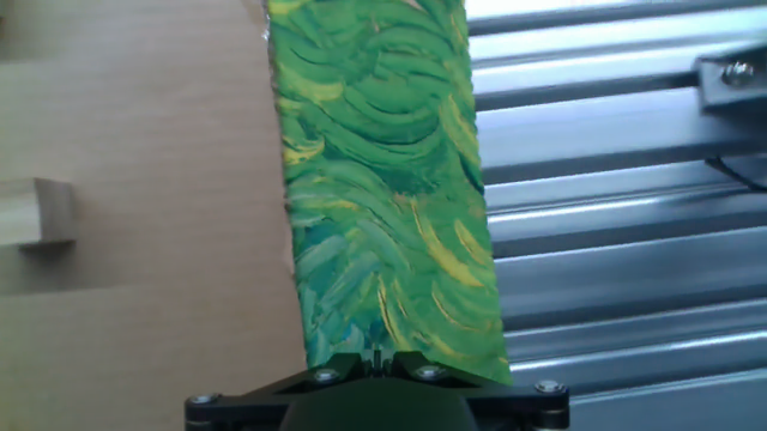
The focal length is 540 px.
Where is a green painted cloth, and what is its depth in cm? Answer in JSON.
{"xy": [378, 180], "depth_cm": 28.5}
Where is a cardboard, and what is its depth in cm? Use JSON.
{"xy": [143, 120], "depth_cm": 27.3}
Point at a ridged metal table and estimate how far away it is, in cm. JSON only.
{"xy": [623, 240], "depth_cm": 29.1}
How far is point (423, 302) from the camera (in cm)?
28.6
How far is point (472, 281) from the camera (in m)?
0.29
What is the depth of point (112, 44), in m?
0.27
